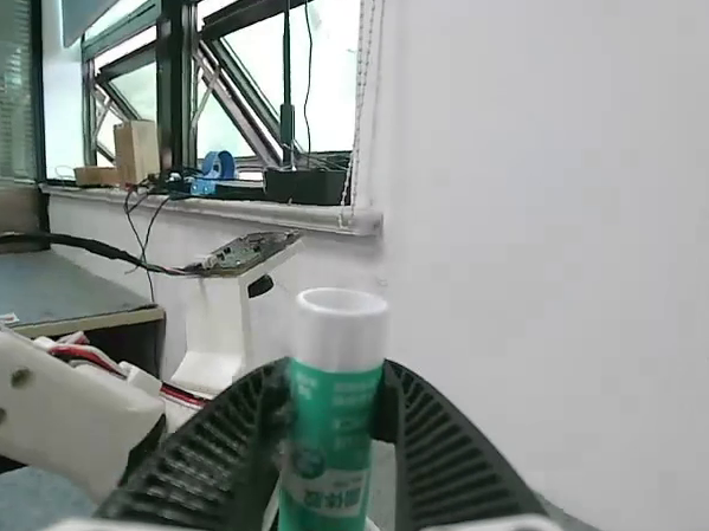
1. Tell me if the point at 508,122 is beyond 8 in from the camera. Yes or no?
yes
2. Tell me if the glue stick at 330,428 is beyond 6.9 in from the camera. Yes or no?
no
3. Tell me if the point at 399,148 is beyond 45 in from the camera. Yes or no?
no
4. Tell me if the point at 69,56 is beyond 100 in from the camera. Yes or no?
no
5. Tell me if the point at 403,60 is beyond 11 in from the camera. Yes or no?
yes
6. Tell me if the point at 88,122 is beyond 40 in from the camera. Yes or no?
yes
